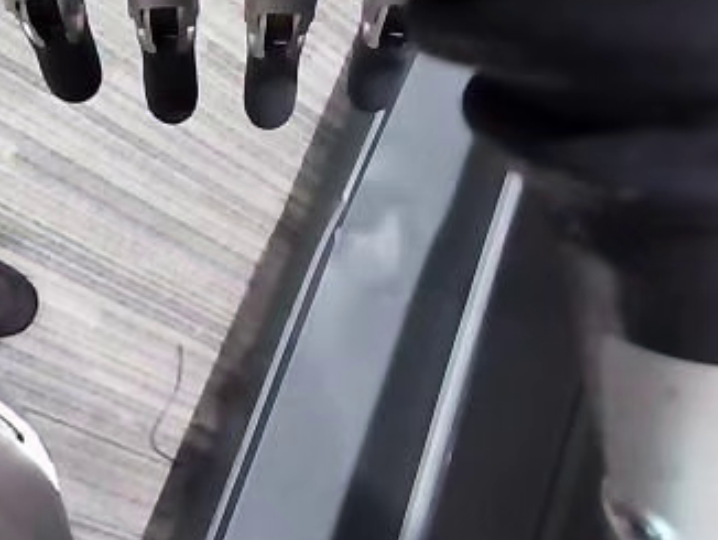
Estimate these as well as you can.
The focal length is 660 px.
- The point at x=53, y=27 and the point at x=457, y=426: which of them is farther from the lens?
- The point at x=457, y=426.
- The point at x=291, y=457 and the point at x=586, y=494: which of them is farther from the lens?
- The point at x=586, y=494.
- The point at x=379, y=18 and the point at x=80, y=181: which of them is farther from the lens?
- The point at x=80, y=181.
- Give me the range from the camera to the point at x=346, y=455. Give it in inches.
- Roughly 22.5 inches.
